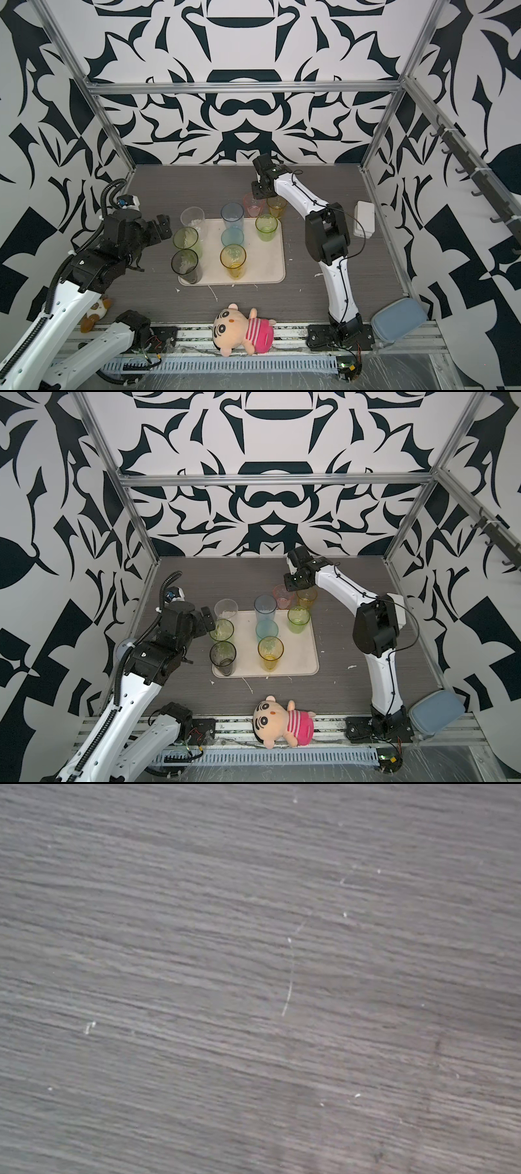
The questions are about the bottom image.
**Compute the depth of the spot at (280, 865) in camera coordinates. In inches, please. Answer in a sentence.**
The range from the camera to the spot at (280, 865) is 8.2 in.

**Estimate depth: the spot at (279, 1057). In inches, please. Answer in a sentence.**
The spot at (279, 1057) lies at roughly 7.7 in from the camera.

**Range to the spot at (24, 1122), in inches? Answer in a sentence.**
The spot at (24, 1122) sits 8.9 in from the camera.

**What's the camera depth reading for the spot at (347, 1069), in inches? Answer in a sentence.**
The distance from the camera to the spot at (347, 1069) is 7.3 in.

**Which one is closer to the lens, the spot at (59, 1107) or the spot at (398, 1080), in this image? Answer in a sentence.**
Between the spot at (59, 1107) and the spot at (398, 1080), the one more in the foreground is the spot at (398, 1080).

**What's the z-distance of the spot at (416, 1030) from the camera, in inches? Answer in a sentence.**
The camera is separated from the spot at (416, 1030) by 7.0 in.

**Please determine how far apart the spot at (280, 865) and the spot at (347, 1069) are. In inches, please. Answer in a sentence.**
Between the spot at (280, 865) and the spot at (347, 1069), the distance is 3.1 in.

